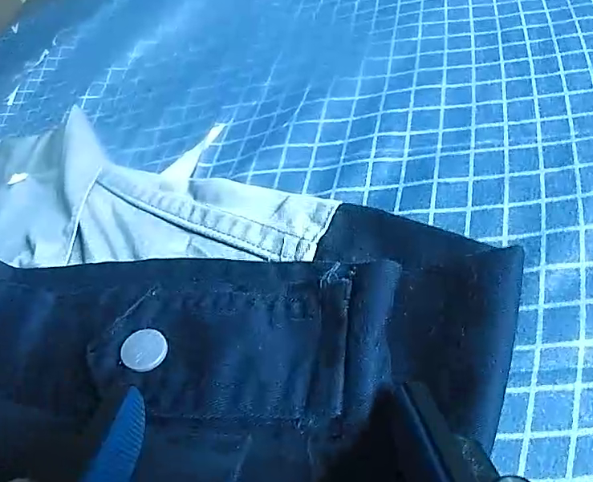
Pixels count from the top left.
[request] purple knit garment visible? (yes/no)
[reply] no
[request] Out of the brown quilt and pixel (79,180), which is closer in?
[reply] I don't see any brown quilt in this image.
[request] Is pixel (347,327) nearer to the point the photo was taken from than pixel (464,163)? (yes/no)
[reply] yes
[request] what is distance of pixel (482,59) to the camera
(in mm)
[reply] Pixel (482,59) sits about 187 millimeters away.
